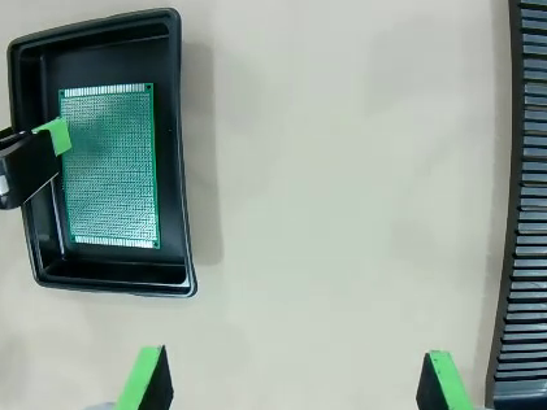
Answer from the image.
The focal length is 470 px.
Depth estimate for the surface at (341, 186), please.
About 30.5 cm

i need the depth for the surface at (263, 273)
About 32.9 cm

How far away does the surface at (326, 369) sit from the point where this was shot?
About 33.9 cm

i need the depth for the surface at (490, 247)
About 29.7 cm

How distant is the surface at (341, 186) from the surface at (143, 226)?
About 14.6 cm

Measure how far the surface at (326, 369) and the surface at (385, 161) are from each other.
About 16.3 cm

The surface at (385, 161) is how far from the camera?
About 29.7 cm

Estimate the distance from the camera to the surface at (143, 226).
About 33.4 cm

